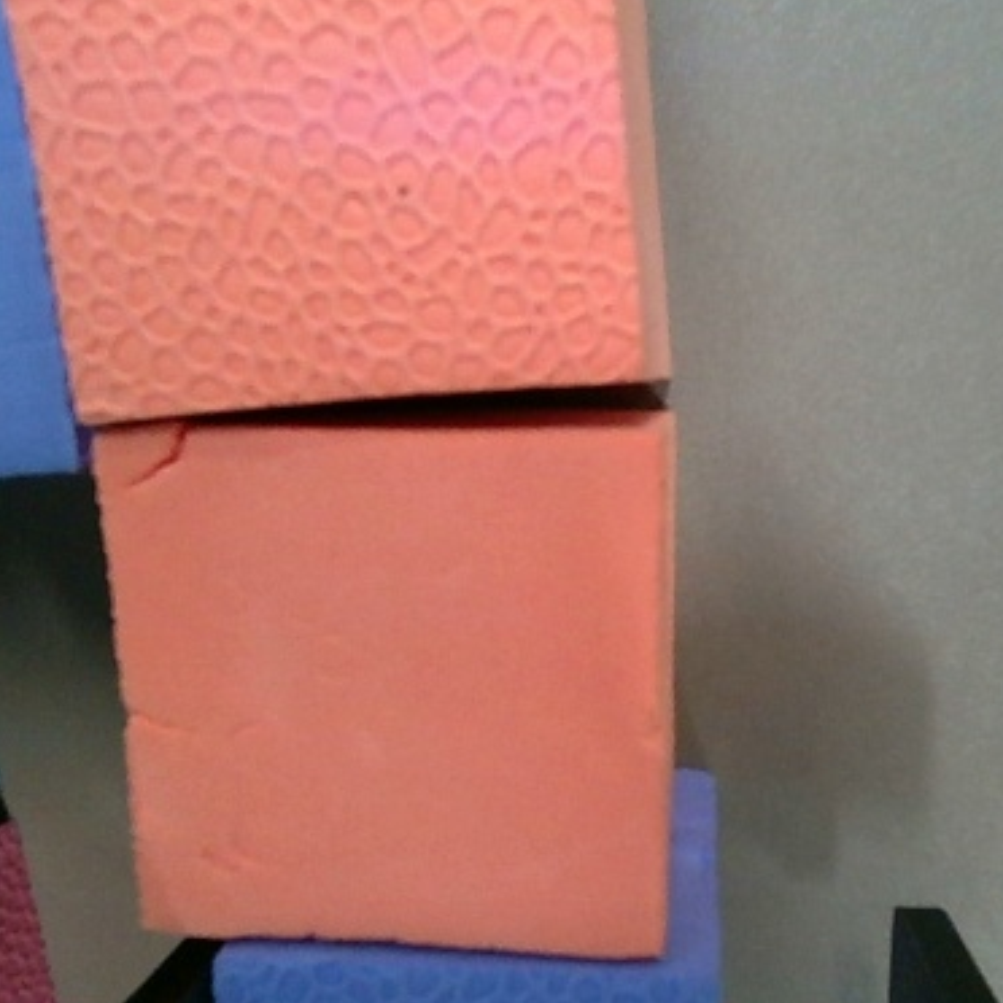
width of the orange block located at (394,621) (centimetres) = 6
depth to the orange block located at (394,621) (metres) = 0.11
